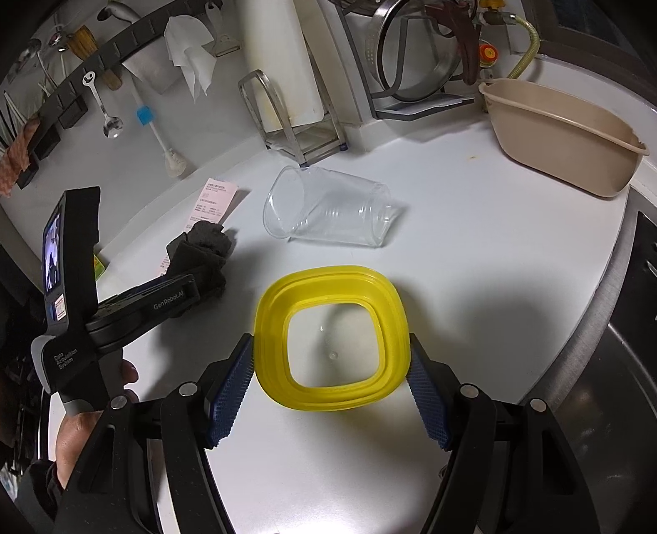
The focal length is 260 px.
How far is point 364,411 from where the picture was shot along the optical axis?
0.412 ft

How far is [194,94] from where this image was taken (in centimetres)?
33.5

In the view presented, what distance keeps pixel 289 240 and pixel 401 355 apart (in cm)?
17.7

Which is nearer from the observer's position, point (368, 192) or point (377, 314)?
point (377, 314)

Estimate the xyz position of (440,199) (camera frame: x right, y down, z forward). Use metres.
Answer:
(0.108, -0.066, 0.225)

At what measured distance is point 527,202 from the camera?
0.614 feet

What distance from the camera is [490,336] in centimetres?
12.8

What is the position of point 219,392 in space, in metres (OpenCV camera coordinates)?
(-0.037, 0.041, 0.072)

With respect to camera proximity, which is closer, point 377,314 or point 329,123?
point 377,314

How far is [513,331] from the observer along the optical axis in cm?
12.4

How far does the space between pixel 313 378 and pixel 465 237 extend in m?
0.157

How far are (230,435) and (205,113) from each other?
1.810 ft

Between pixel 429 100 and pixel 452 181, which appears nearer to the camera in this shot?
pixel 452 181

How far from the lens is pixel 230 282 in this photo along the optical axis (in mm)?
238

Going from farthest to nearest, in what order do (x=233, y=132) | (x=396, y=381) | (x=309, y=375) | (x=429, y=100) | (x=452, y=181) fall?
(x=233, y=132) > (x=429, y=100) > (x=452, y=181) > (x=309, y=375) > (x=396, y=381)

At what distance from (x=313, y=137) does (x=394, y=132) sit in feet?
0.409

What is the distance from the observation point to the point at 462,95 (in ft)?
0.984

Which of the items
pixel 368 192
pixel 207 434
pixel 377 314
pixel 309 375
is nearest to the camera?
pixel 207 434

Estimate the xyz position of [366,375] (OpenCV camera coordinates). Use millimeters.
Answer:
(22, 64, 140)

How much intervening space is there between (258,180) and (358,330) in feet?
1.070

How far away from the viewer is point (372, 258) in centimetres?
20.1

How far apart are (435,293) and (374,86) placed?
0.292 meters

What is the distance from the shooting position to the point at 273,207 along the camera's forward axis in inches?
8.23
